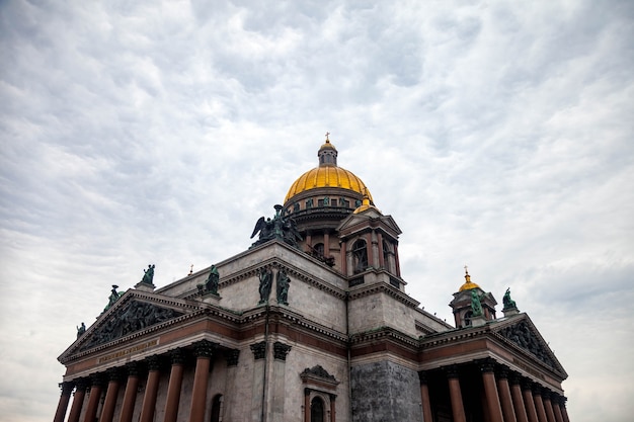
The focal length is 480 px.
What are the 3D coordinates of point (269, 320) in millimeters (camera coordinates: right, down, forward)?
(-2619, 6082, 26688)

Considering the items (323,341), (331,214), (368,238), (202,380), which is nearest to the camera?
(202,380)

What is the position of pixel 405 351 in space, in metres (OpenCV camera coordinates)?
(5.91, 9.40, 32.03)

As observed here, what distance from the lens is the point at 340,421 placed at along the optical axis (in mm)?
28844

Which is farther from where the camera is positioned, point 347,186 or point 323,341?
point 347,186

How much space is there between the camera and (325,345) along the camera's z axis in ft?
98.5

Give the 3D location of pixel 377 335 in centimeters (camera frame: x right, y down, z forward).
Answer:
(388, 802, 3091)

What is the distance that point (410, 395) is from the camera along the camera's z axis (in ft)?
100

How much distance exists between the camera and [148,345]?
2930 cm

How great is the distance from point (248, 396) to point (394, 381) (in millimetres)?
9581

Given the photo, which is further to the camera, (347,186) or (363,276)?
(347,186)

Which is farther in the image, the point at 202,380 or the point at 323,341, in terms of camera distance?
the point at 323,341

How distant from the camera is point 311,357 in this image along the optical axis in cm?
2869

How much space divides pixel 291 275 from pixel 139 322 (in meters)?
10.3

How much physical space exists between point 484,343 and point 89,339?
2788cm

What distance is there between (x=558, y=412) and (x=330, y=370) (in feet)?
76.0

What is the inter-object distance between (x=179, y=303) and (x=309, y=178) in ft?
80.6

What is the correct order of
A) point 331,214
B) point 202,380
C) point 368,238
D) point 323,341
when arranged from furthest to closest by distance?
point 331,214 → point 368,238 → point 323,341 → point 202,380

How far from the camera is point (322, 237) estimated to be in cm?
4506

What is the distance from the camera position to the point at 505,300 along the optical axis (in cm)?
3969

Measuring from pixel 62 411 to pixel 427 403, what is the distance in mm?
26625

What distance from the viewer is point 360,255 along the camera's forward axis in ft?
124

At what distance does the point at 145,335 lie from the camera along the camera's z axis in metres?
29.7
